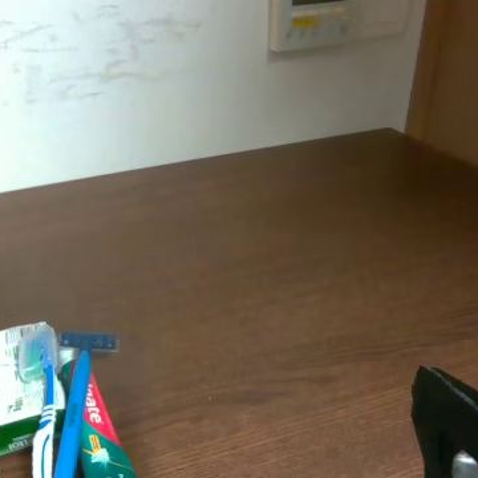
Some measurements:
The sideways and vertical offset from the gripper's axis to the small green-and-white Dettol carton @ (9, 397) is 0.108 meters left and 0.130 meters down.
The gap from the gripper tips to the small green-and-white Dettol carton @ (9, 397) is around 0.213 meters.
